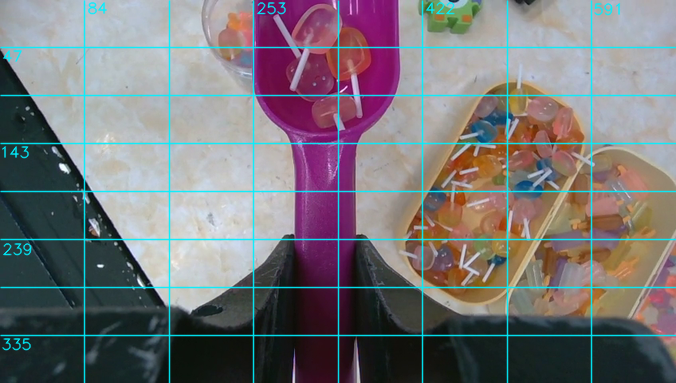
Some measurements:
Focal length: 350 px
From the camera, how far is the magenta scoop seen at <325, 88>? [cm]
13.5 centimetres
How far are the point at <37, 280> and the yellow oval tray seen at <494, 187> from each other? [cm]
41.7 centimetres
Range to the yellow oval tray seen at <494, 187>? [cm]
30.7 centimetres
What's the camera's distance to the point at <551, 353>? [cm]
3.2 centimetres
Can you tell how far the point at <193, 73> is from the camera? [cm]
32.0 centimetres
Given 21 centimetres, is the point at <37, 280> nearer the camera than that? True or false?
false
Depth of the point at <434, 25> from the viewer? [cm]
31.8 centimetres
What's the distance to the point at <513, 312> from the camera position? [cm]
29.8 centimetres
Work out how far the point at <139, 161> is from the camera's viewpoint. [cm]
31.7 centimetres
